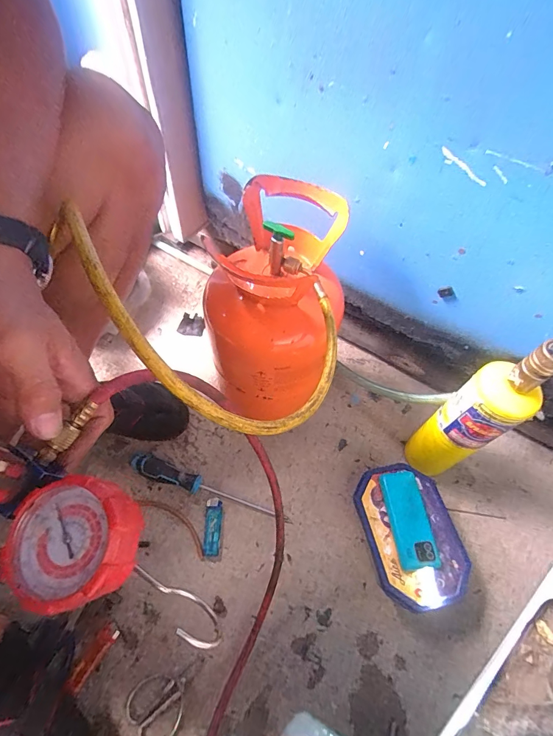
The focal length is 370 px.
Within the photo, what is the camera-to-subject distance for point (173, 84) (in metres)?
0.507

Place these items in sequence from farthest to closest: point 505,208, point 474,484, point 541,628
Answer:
point 474,484, point 541,628, point 505,208

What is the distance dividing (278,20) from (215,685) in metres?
0.768

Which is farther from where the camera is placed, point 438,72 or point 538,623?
point 538,623

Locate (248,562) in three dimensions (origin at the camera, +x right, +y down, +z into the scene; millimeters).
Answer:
(-42, 288, 554)

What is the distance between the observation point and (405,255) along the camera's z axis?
1.650 feet

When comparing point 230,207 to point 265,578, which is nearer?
point 265,578

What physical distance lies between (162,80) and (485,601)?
0.847 metres

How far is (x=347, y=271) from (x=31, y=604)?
528mm

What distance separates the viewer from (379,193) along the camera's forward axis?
459 millimetres

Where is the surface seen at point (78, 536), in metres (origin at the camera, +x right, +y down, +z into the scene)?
(-0.120, 0.102, 0.226)

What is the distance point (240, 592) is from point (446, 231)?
0.552 m

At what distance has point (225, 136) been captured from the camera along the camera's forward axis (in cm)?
54.4

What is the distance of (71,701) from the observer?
0.452m

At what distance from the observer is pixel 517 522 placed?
0.590 metres

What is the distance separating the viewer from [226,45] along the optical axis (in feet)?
1.471

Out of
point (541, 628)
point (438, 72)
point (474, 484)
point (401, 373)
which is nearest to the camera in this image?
point (438, 72)

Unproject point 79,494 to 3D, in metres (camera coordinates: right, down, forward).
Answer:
(-0.125, 0.081, 0.237)

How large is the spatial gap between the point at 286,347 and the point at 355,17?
32.9 centimetres

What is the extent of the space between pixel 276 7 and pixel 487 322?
433mm

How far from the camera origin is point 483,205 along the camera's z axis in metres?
0.399

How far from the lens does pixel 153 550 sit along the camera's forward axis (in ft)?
1.816

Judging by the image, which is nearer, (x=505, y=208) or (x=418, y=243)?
(x=505, y=208)
